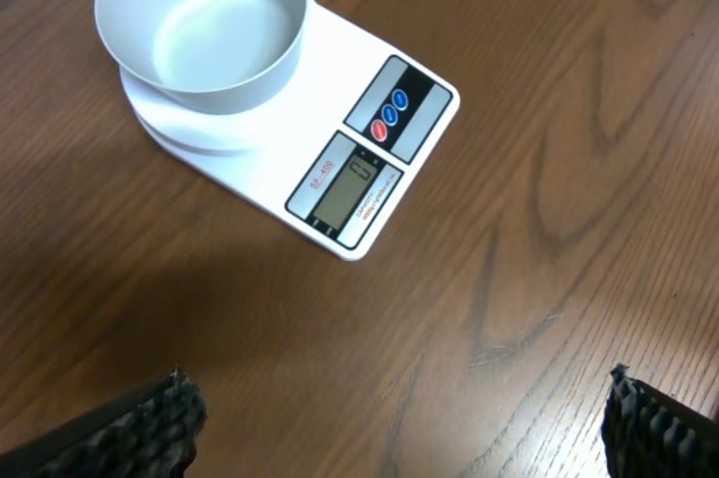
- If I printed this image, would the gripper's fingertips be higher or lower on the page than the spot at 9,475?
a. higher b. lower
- a
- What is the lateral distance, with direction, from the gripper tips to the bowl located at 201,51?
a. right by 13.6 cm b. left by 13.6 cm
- b
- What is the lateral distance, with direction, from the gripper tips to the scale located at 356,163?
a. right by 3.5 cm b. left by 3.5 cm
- b
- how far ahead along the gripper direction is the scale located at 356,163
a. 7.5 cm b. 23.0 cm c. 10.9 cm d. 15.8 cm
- b
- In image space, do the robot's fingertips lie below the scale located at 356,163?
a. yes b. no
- a
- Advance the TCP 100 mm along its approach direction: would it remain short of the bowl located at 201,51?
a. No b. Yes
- b
